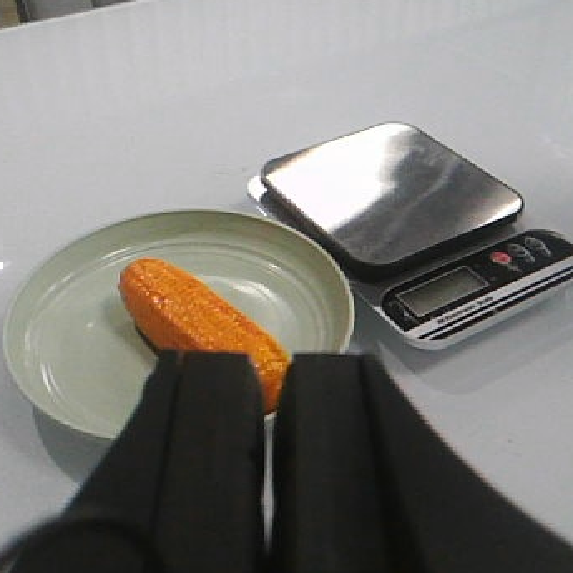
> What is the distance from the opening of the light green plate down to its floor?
2.2 centimeters
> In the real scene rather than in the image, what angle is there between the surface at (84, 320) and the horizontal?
6°
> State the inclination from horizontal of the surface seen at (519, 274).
2°
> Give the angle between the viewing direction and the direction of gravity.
50°
